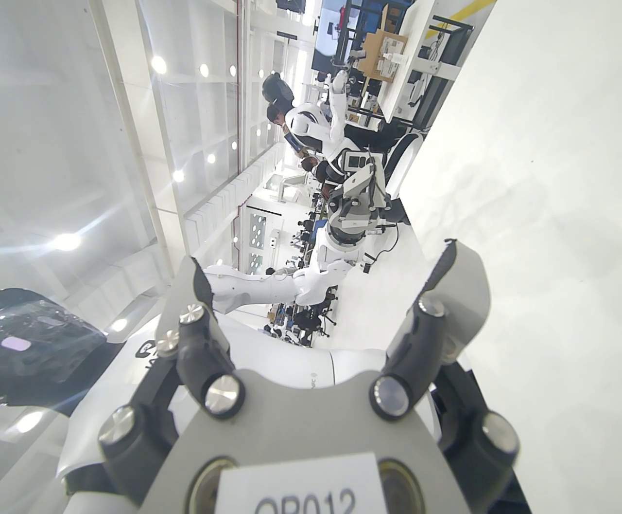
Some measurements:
1. please estimate depth for the spot at 183,156
~4.25 m
2. how much deeper in the frame is the spot at 114,93 than the spot at 301,367
~2.41 m
3. How far are the spot at 183,156 and the spot at 123,135 from each other?
~1.10 m
4. camera to the spot at 244,23 distance pls
~4.42 m
